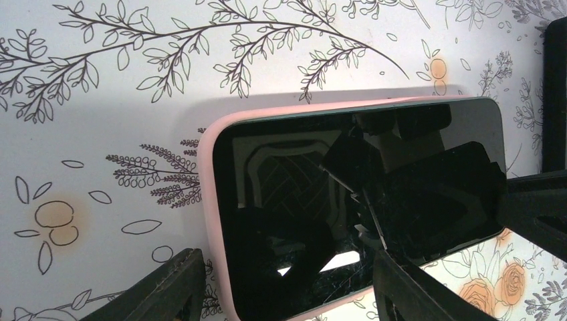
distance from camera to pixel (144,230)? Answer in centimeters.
9.2 cm
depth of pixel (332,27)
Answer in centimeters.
12.4 cm
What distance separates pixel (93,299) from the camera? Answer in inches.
3.4 in
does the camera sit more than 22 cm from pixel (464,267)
No
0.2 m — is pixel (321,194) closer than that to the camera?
Yes
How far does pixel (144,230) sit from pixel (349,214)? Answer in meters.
0.072 m
